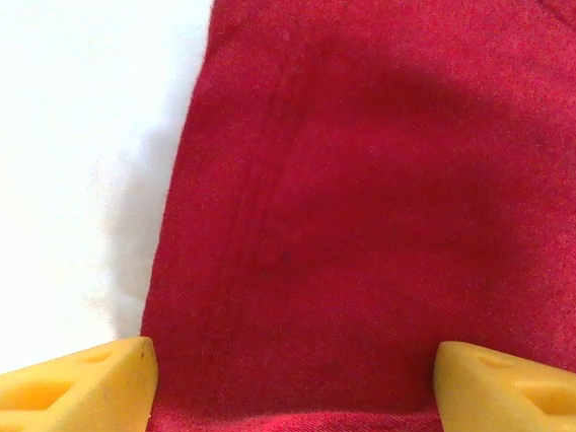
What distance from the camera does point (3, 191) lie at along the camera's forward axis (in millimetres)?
100

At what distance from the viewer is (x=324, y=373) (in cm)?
10.0

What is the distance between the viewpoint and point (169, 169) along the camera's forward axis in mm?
100

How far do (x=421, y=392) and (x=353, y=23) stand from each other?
92mm

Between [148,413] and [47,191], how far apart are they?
60 millimetres

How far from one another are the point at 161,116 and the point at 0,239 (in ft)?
0.174

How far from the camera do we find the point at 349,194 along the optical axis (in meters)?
0.098

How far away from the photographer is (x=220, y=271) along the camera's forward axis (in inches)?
3.84

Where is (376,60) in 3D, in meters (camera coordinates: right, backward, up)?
(0.021, -0.093, 0.037)

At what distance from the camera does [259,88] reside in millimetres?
94

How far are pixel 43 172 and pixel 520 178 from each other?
0.119 meters

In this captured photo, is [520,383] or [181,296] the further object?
[181,296]

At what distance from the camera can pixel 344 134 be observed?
0.096 m

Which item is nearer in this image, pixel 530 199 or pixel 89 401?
pixel 89 401

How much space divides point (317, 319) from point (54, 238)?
71 millimetres

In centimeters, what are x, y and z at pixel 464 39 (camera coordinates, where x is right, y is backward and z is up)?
(4.2, -9.3, 4.2)

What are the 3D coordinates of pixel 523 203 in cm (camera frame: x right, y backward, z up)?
(5.9, -9.8, 0.3)

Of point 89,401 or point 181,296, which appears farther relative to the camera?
point 181,296

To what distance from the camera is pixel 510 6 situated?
9.3cm

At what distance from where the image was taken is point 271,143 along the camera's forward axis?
0.095m

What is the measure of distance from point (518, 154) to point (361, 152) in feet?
0.128
